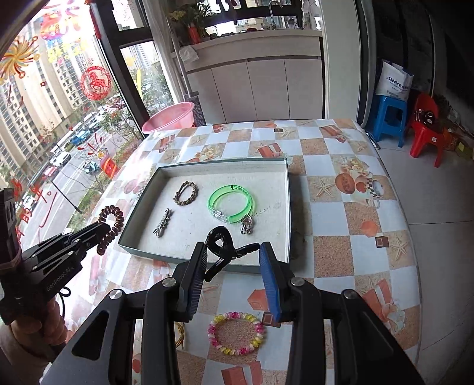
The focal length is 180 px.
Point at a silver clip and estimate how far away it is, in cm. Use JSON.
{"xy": [158, 232], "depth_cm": 31.4}
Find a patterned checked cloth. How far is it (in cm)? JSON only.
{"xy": [351, 237], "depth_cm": 23.5}
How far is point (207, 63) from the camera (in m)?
1.118
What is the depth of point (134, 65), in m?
0.914
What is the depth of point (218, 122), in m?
1.587
